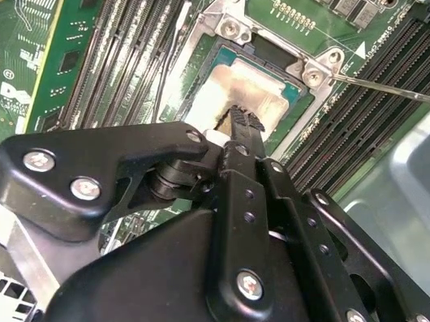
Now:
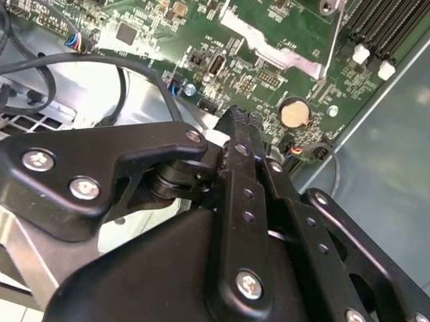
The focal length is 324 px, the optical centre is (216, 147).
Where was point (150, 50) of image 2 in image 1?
hidden
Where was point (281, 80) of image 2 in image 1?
hidden
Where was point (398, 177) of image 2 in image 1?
hidden
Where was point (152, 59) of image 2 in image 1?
hidden
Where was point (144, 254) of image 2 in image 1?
on the gripper
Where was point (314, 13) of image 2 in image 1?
hidden
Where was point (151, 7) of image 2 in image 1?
hidden
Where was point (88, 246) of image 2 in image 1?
on the gripper
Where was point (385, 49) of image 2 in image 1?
hidden
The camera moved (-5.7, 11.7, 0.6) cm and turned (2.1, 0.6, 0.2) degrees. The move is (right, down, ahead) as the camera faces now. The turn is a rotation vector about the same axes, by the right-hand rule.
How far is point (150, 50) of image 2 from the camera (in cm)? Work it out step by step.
Match in image 1: hidden, so can't triangulate
Estimated depth ≈ 20.6 cm
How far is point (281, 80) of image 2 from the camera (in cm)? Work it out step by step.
Match in image 1: hidden, so can't triangulate
Estimated depth ≈ 21.5 cm
